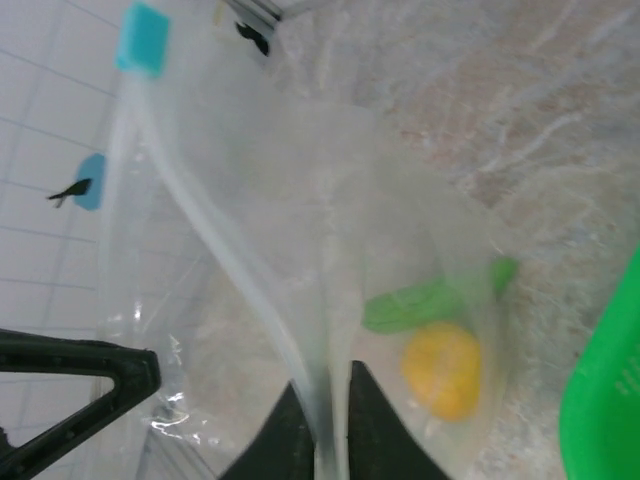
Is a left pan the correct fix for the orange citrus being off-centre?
No.
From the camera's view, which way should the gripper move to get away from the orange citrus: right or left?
Left.
